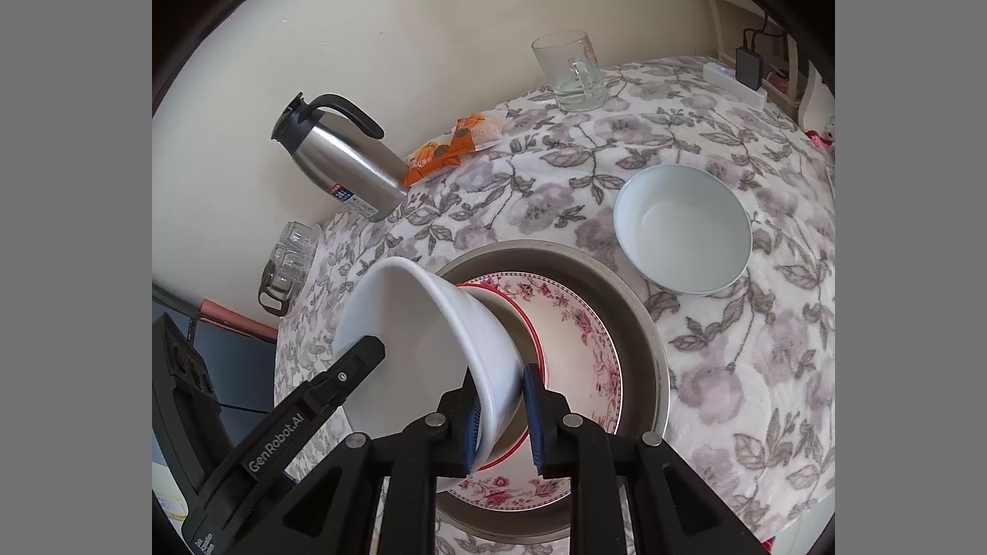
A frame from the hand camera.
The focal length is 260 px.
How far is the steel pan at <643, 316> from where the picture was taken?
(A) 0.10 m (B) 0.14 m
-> B
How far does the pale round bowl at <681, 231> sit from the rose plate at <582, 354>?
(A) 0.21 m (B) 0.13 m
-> B
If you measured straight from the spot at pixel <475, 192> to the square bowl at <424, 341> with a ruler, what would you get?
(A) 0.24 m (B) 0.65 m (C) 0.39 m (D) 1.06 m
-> A
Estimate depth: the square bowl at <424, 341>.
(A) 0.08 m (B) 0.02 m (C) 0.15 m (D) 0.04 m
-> C
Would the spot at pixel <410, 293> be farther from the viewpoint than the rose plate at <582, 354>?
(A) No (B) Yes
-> A
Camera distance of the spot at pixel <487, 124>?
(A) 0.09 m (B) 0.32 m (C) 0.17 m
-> B
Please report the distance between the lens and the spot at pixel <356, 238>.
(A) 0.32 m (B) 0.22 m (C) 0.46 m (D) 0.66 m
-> C
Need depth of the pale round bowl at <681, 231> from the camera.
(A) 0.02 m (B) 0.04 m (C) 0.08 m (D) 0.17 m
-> D
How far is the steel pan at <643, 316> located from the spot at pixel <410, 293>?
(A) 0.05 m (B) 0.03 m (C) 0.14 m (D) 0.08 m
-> C
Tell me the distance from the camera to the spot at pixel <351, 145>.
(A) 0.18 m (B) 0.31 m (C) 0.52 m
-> B
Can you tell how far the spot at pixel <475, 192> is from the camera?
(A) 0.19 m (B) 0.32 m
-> B
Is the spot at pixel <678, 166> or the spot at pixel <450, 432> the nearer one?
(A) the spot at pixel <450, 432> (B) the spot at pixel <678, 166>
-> A
